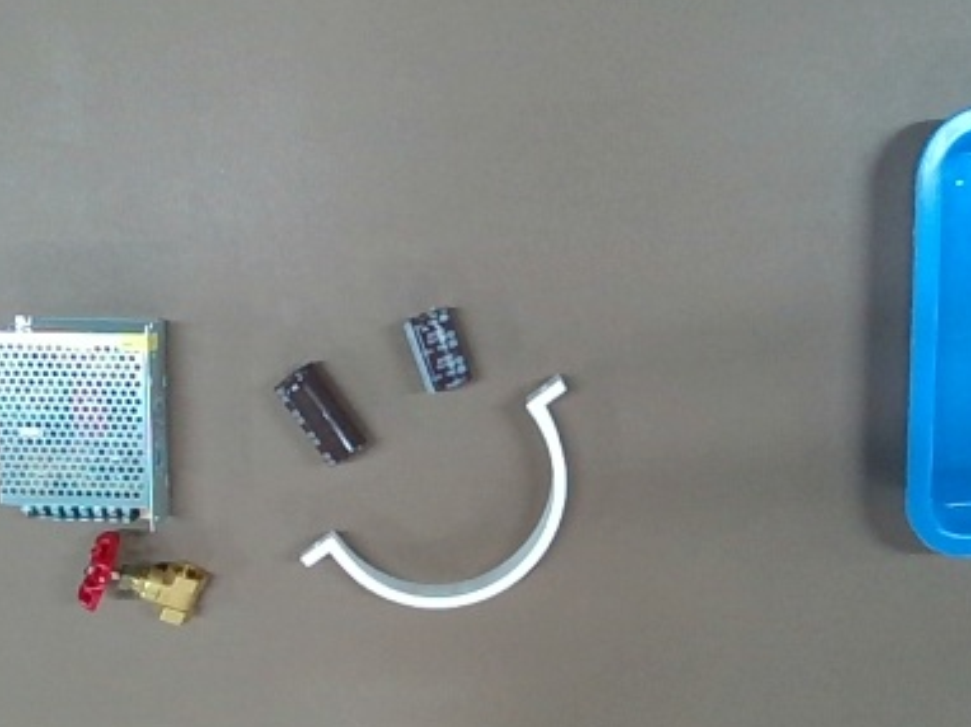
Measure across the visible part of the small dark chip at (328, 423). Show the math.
Actual size ≈ 6.3 cm
Opposite edges: (294, 372), (351, 457)
Size in the image = √((351 - 294)² + (457 - 372)²) = 102 px
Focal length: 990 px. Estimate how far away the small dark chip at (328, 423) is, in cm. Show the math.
Distance = focal length · actual size / size in the image = 990 · 6.3 / 102 = 61.1 cm
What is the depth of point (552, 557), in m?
0.642
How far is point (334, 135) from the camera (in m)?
0.599
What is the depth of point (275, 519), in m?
0.647
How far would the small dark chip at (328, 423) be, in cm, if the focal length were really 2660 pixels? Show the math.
Distance = focal length · actual size / size in the image = 2660 · 6.3 / 102 = 164.3 cm
